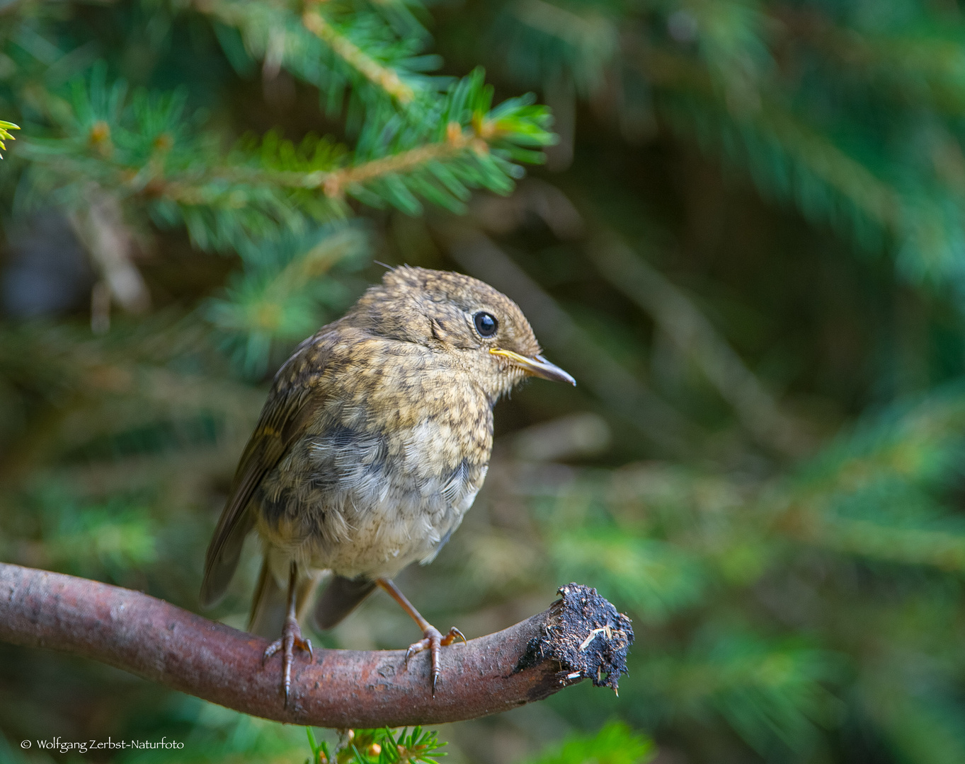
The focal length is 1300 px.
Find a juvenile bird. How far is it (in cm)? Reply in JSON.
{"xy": [371, 451], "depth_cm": 31.5}
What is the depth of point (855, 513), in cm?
45.3
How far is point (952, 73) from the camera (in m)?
0.422
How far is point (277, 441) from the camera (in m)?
0.336
